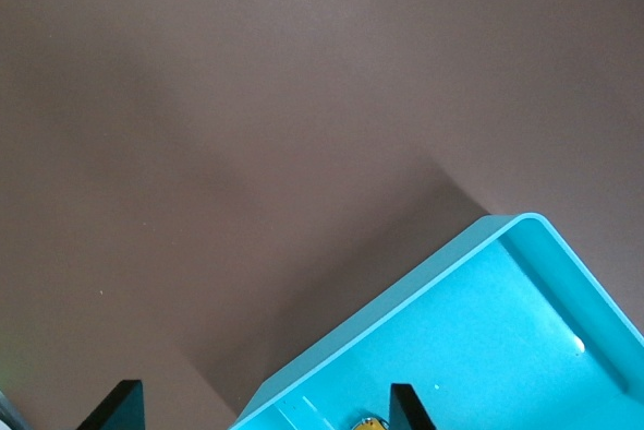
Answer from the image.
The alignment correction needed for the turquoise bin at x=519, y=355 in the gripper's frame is 9 inches right and 3 inches down.
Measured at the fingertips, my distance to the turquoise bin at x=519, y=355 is 13 inches.
